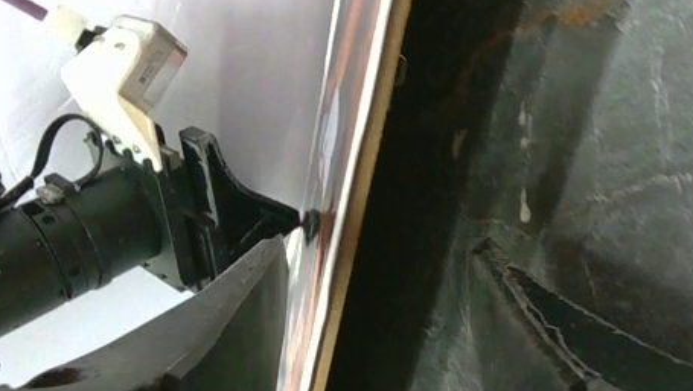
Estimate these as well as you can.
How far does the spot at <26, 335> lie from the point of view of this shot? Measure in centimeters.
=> 48.6 centimeters
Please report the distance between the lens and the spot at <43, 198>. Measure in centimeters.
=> 35.0 centimeters
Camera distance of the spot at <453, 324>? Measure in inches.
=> 7.6 inches
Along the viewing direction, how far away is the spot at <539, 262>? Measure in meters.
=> 0.152 meters
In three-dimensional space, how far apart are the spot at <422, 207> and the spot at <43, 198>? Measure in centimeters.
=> 22.1 centimeters
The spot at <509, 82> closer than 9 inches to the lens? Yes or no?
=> Yes
